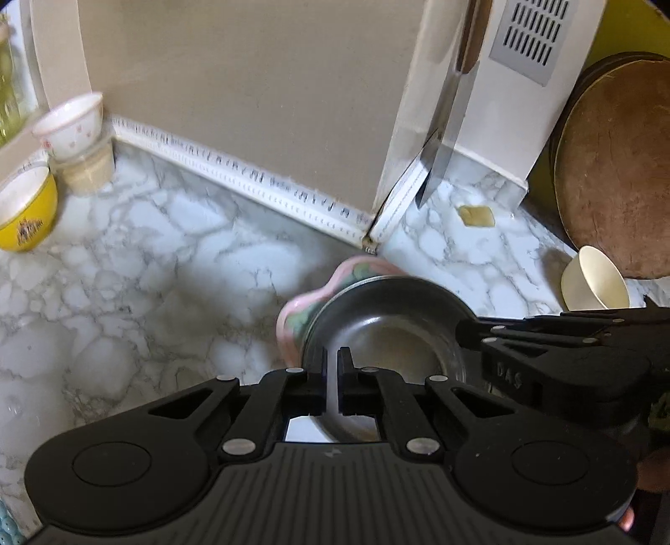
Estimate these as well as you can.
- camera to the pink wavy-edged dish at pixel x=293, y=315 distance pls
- 7.9 inches
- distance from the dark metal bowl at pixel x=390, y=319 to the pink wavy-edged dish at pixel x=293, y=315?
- 2.5 inches
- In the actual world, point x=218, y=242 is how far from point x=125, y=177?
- 8.6 inches
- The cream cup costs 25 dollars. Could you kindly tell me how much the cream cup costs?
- 25 dollars
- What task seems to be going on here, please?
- A robot seems to be handling a metal bowl over a pink-edged dish.
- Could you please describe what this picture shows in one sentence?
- A black gripper is in front of a dark metal bowl resting over a pink-edged dish on a marble-patterned surface, with small bowls and a cream cup nearby.
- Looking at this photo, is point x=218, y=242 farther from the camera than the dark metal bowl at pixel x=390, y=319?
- yep
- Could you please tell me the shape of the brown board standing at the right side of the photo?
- Round, like a disc
